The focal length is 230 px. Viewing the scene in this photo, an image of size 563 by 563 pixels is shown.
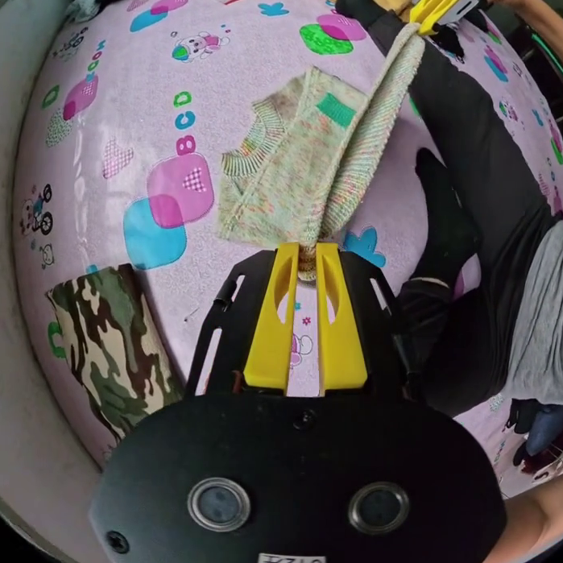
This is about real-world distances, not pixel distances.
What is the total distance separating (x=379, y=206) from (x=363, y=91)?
0.269 m

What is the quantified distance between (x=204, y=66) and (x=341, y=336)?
0.593 metres

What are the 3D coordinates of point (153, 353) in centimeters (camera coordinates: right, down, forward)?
(-23.8, 13.9, 38.2)

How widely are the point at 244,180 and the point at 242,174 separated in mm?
13

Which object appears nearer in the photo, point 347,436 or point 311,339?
point 347,436

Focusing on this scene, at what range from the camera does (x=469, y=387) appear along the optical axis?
30.9cm

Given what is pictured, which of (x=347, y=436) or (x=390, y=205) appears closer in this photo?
(x=347, y=436)

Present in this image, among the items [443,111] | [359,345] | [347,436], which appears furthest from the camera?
[443,111]

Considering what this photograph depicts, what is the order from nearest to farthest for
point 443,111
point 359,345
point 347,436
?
1. point 347,436
2. point 359,345
3. point 443,111

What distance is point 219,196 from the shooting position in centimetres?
38.3

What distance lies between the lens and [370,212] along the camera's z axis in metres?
0.400

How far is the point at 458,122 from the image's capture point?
11.87 inches

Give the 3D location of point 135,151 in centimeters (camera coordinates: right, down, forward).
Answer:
(-30.7, -25.3, 36.2)

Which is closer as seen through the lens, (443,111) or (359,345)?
(359,345)

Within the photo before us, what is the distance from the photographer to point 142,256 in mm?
387

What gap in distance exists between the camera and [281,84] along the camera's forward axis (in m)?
0.359

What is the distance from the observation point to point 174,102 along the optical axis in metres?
0.353

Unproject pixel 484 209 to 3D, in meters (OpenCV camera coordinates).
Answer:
(0.420, -0.134, 0.334)

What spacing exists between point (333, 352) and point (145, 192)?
0.454 m

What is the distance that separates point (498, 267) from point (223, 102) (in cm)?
65.7

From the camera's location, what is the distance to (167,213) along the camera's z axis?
38.1 centimetres

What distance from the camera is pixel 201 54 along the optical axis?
1.108 ft

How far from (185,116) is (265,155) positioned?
19.7cm
